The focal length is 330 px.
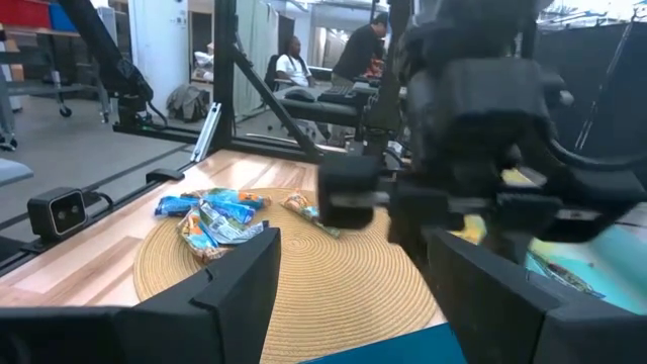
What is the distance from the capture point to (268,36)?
12.077 feet

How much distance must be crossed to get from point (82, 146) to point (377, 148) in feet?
9.420

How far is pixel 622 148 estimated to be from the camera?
8.614ft

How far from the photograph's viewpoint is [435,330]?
0.242 meters

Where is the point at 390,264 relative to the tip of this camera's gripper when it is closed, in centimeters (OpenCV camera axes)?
(7.5, 8.6, 31.4)

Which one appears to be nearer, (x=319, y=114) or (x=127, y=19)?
(x=319, y=114)

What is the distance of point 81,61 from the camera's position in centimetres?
332.3

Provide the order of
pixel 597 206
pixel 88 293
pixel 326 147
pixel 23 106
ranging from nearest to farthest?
pixel 597 206 < pixel 88 293 < pixel 326 147 < pixel 23 106

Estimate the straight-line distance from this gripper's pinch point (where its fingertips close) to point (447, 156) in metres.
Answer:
0.113

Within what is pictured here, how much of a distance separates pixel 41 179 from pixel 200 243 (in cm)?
235.2

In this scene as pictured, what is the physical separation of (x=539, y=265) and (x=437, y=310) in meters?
0.191

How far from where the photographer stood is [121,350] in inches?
1.38

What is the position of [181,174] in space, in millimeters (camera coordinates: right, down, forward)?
(-258, -16, 592)

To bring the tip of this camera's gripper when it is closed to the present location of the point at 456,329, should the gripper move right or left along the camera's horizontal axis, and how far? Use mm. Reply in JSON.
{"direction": "right", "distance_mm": 25}

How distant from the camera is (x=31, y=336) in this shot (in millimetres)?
34

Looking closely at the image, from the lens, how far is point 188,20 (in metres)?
3.713

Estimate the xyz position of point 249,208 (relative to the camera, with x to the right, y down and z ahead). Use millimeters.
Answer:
(-110, 37, 481)

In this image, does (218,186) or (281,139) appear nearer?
(218,186)

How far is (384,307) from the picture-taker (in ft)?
1.144

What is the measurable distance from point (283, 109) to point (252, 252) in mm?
679

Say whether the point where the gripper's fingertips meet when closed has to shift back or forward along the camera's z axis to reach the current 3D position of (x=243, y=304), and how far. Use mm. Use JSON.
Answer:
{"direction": "back", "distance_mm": 39}

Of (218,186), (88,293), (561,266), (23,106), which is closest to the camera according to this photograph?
(88,293)

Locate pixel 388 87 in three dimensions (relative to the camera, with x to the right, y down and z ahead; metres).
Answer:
(0.126, -0.188, 0.646)

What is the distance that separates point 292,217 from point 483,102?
14.83 inches

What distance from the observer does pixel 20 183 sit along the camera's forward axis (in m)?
1.967

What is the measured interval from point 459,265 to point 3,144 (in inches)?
133.56

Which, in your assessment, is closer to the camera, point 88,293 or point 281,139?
point 88,293
